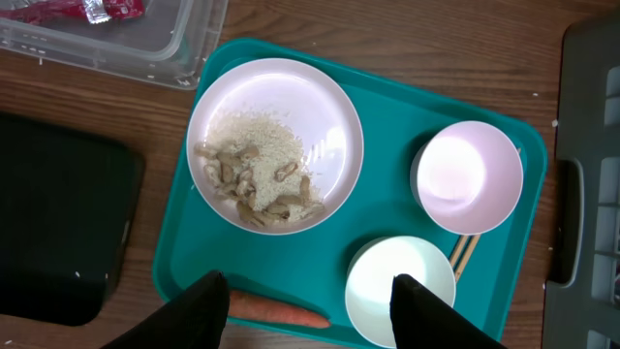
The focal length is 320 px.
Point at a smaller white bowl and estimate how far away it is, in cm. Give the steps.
Location: (390, 257)
Endpoints: (350, 317), (441, 251)
Size in pixels = √((441 − 350)² + (317 − 251)²) = 112 px
Physical size ≈ 11.7 cm
Depth = focal length × physical size / size in pixels = 320 × 11.7 / 112 = 33.4 cm
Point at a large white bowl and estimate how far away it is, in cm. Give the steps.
Location: (274, 85)
Endpoints: (186, 146), (362, 146)
Size in pixels = 362 − 186 = 176 px
Physical size ≈ 18.7 cm
Depth = focal length × physical size / size in pixels = 320 × 18.7 / 176 = 34.0 cm
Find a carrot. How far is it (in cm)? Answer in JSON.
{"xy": [257, 308], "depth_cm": 33.2}
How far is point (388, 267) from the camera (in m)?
0.364
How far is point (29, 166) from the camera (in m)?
0.326
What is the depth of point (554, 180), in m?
0.393
